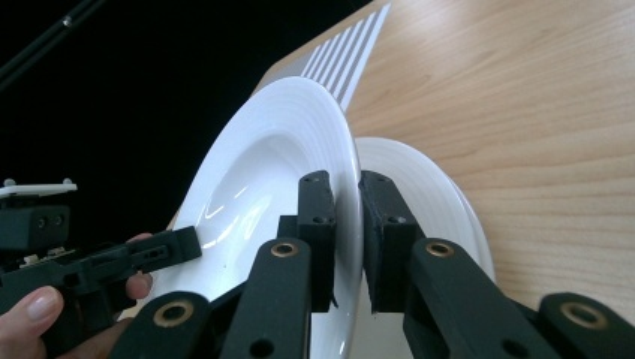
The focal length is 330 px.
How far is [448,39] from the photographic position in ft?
0.94

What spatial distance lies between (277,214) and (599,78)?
7.41 inches

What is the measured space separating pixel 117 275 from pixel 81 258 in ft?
0.15

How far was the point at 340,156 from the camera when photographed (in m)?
0.11

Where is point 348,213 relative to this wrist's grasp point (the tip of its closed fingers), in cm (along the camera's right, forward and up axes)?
(0.0, -1.9, -0.3)

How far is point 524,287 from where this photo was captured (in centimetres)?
13.7

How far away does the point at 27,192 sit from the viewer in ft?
0.78

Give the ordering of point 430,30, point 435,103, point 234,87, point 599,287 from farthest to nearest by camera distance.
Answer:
point 234,87, point 430,30, point 435,103, point 599,287

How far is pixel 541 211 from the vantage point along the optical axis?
150 mm

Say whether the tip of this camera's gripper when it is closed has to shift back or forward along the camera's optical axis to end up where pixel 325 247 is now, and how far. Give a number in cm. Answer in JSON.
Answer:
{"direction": "back", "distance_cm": 3.5}

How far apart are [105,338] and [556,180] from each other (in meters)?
0.27

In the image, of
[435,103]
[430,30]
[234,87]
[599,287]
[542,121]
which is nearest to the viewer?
[599,287]

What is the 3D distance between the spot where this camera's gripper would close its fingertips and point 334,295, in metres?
0.04

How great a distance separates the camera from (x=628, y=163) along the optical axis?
138 millimetres

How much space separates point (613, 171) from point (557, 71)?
7.9 centimetres

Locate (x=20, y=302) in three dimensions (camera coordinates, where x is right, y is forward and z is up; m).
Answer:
(-0.167, 0.182, -0.070)

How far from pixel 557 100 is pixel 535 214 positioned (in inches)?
2.84

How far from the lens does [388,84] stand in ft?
1.02

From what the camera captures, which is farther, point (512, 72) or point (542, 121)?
point (512, 72)

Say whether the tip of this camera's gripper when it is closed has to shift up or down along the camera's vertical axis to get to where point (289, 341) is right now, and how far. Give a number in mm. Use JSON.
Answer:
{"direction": "down", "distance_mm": 18}

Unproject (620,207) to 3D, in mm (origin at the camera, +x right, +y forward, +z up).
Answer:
(123, 131, -11)

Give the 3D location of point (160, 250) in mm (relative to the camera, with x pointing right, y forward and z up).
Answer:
(-106, 220, -49)

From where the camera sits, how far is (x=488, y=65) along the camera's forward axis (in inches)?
9.14

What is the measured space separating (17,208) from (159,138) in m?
0.91

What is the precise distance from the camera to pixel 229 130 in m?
0.23

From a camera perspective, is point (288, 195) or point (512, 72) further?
point (512, 72)

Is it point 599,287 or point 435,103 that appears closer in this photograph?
point 599,287
